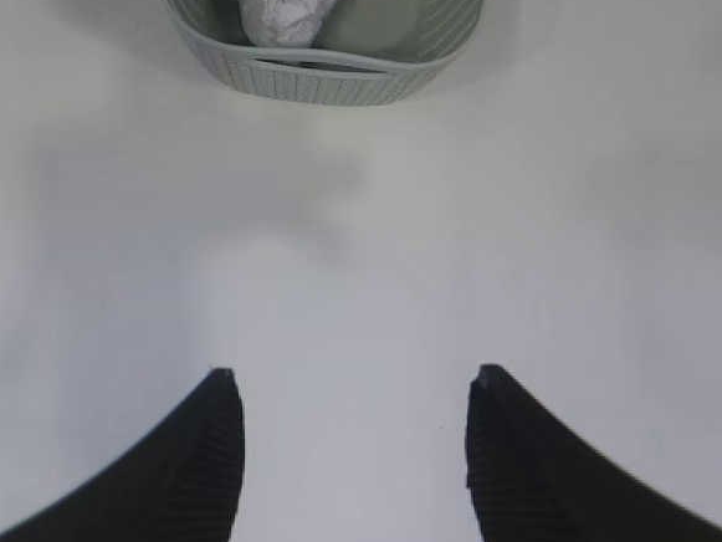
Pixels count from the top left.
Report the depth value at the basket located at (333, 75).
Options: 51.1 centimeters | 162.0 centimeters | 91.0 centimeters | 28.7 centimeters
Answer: 28.7 centimeters
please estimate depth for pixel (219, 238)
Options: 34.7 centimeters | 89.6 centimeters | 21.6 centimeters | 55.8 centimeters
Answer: 34.7 centimeters
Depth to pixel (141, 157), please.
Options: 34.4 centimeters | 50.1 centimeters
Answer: 34.4 centimeters
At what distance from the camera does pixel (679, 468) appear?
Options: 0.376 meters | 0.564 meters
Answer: 0.376 meters
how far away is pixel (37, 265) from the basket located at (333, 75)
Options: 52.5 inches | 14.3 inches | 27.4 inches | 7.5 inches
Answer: 7.5 inches
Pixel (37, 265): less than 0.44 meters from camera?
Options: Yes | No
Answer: Yes
